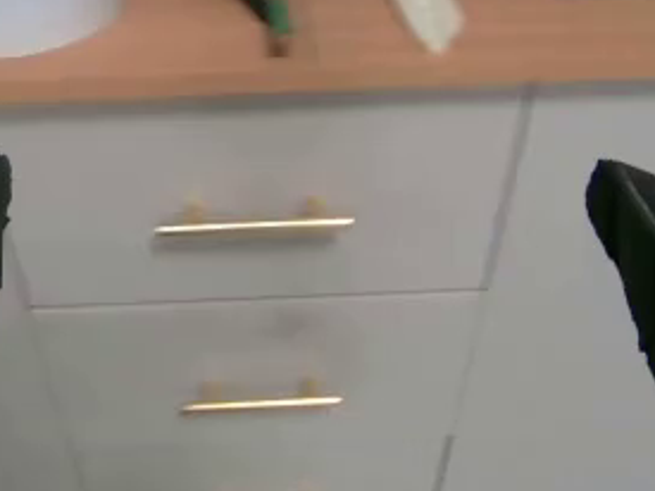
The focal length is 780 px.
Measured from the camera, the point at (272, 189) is 23.0 inches away.
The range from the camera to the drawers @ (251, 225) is 23.4 inches.
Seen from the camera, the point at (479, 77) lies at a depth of 20.5 inches.
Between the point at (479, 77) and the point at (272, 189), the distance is 6.7 inches.
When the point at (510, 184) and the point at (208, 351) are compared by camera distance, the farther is the point at (208, 351).
